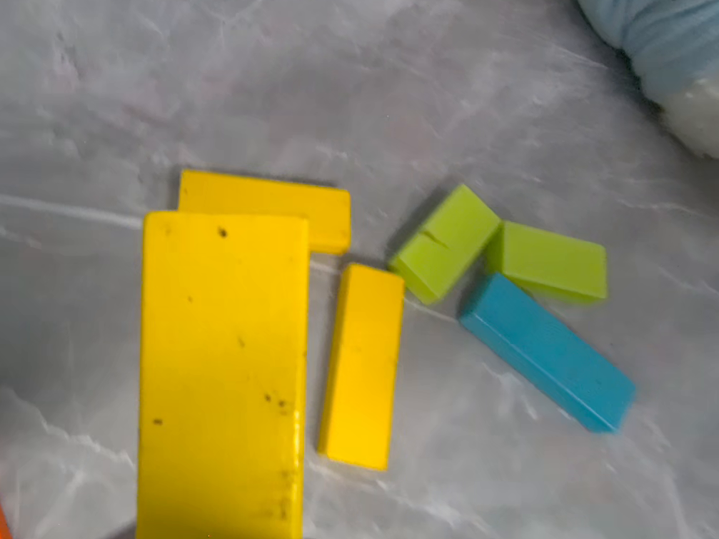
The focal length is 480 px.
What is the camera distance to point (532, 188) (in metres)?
0.333

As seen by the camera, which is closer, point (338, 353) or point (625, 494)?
point (338, 353)

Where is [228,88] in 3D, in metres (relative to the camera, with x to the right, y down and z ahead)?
(-0.078, -0.100, 0.275)

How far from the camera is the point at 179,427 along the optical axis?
0.073 m

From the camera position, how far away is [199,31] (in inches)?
11.01

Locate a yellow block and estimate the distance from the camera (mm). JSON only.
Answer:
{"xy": [220, 377], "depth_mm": 75}

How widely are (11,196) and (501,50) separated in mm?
317

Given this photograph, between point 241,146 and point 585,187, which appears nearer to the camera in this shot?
point 241,146

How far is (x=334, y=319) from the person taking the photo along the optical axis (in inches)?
10.10

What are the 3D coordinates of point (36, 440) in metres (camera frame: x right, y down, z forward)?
(-0.143, 0.072, 0.183)

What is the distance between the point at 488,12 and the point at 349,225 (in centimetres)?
19.6

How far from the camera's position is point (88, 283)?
211mm

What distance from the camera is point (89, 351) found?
203 mm

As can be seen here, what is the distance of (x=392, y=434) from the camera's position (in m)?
0.250

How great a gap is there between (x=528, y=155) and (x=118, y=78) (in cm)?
25.2

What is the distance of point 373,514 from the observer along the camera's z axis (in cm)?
23.4

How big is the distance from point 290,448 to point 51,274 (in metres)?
0.190

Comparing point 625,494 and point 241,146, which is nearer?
point 241,146
